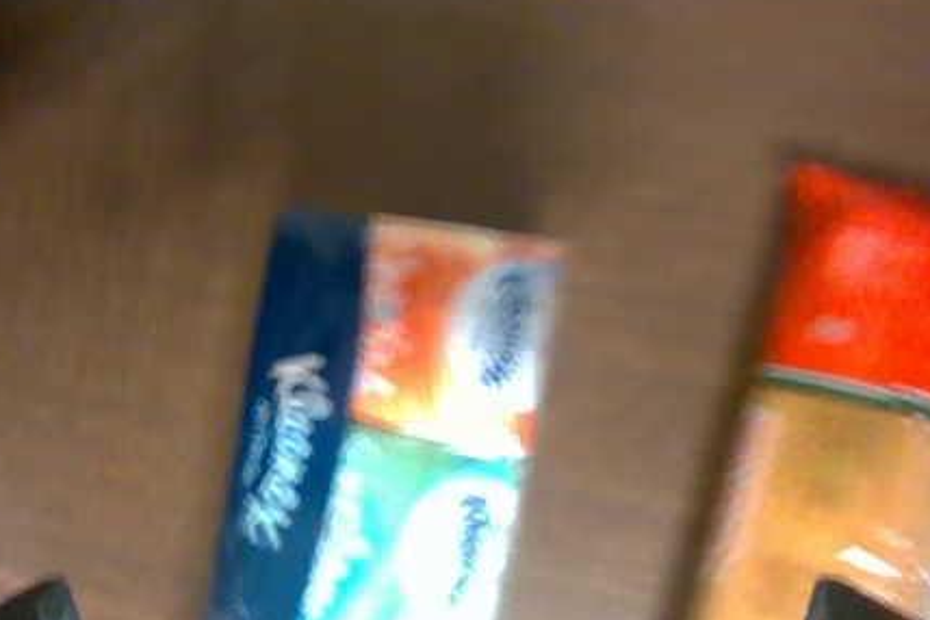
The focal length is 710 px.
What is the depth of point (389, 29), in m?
0.230
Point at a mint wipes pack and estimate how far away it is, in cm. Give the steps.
Pixel: (404, 317)
Endpoints: (234, 471), (514, 518)
Span in the image = sqrt((514 - 234)**2 + (518 - 471)**2) = 284 px
True span ~ 6.7 cm
Depth = focal length * true span / span in the image = 710 * 6.7 / 284 = 16.8 cm
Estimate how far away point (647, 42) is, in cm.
22.4
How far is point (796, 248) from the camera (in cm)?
21.4
